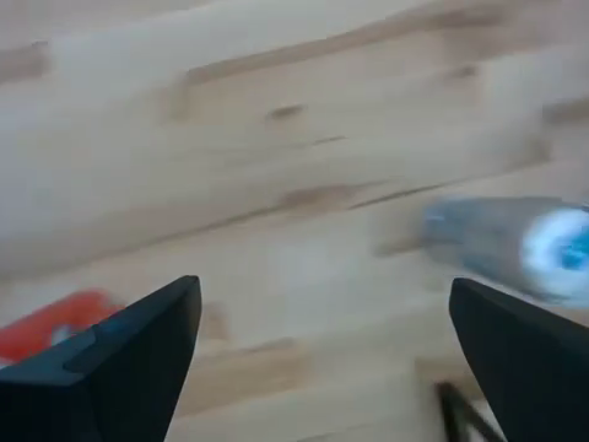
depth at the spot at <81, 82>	30.3 cm
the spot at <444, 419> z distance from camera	33.5 cm
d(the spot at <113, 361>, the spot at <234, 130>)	26.5 cm
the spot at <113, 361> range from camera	6.3 cm
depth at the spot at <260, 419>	32.9 cm
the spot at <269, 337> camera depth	32.4 cm
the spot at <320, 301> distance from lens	32.4 cm
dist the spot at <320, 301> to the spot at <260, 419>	11.2 cm
